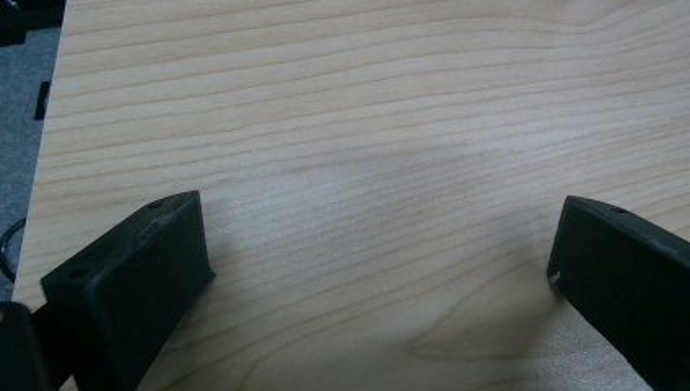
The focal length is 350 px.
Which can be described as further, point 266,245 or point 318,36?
point 318,36

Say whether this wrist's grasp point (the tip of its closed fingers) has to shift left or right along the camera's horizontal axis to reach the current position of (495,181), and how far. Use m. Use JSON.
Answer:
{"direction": "right", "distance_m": 0.037}

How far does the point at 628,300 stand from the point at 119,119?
0.14 m

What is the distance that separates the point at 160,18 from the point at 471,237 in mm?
140

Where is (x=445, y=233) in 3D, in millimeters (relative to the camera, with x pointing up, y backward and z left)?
(-11, -102, -29)

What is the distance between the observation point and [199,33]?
0.440 feet

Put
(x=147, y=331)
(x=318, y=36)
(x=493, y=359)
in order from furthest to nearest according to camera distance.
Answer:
(x=318, y=36) → (x=493, y=359) → (x=147, y=331)

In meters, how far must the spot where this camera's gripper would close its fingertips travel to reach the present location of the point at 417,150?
0.03

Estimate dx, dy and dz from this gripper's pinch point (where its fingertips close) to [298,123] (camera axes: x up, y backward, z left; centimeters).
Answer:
(3.2, -0.4, 2.5)

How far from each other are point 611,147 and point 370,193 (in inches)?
3.21

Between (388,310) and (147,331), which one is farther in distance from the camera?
(388,310)

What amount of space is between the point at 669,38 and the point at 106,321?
199mm

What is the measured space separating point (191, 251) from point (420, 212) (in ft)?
0.21

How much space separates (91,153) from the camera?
11.1 centimetres

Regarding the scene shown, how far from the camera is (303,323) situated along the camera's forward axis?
9.1cm

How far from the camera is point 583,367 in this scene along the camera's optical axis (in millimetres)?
88

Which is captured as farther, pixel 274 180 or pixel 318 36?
pixel 318 36

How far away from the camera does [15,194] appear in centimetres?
72.6

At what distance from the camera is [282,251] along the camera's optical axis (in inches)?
3.91

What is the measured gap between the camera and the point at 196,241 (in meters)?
0.08

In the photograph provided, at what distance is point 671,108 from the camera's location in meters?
0.12

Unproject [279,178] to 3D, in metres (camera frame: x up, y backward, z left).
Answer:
(0.005, -0.109, 0.020)

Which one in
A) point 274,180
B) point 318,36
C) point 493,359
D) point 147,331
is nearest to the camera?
point 147,331

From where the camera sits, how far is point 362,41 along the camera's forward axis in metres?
0.13

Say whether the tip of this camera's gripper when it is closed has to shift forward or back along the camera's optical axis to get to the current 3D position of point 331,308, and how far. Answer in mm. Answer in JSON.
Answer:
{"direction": "back", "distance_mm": 21}

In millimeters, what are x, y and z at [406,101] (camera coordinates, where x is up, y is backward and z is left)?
(32, -122, -21)
